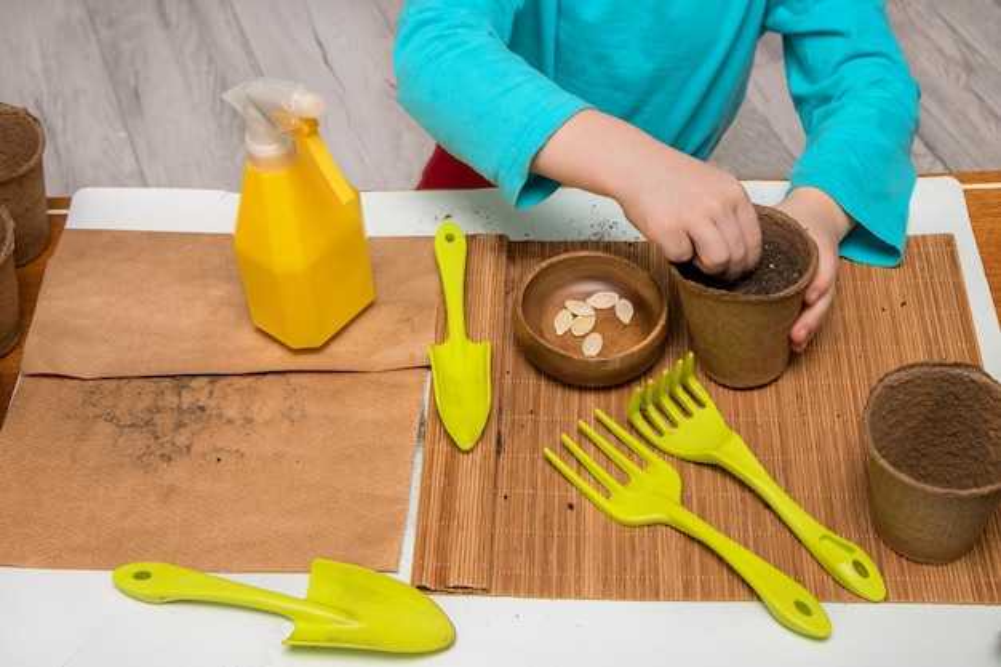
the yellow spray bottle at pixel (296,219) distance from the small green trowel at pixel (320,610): 9.8 inches
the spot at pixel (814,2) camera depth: 50.7 inches
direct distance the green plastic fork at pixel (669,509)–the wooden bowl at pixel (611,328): 6.3 inches
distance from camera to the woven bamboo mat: 43.8 inches
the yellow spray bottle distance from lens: 42.8 inches
